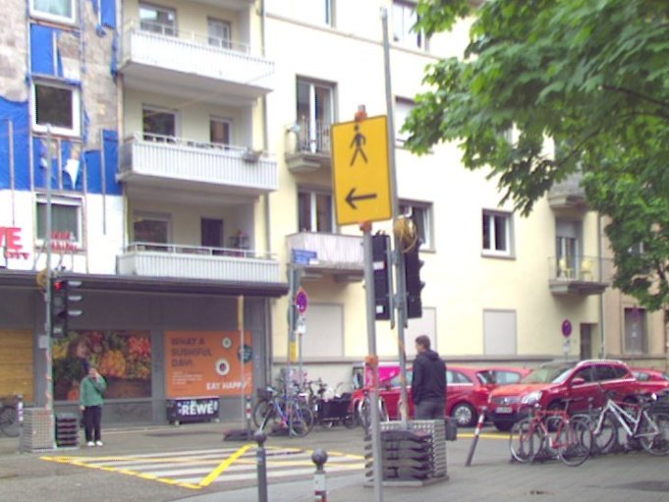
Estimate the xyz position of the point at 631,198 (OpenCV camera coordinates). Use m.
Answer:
(4.61, -0.77, 15.30)

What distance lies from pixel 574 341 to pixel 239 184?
15999 millimetres

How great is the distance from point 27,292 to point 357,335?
440 inches

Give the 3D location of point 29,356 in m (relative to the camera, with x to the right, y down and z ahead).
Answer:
(-7.38, 2.49, 23.84)

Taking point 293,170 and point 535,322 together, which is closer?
point 293,170

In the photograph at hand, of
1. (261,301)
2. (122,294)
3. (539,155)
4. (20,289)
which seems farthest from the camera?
(261,301)

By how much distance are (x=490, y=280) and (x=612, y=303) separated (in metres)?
7.03

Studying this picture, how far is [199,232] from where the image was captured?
94.5 ft

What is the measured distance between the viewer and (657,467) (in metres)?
13.5

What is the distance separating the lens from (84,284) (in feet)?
75.4

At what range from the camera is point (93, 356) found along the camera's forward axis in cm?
2487

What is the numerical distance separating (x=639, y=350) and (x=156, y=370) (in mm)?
22015

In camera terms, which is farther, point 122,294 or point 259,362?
point 259,362

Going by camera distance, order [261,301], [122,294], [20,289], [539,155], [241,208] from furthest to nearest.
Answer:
[241,208] → [261,301] → [122,294] → [20,289] → [539,155]

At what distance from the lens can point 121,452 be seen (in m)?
18.9

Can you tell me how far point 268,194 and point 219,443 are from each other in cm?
883

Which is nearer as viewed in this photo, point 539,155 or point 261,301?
point 539,155

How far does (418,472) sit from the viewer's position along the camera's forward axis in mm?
11880

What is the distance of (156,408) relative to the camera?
84.6 feet

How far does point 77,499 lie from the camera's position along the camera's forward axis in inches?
468

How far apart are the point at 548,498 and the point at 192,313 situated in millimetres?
17609

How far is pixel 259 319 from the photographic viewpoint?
1104 inches

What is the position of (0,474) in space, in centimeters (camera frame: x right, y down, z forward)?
(-534, 347, 1553)
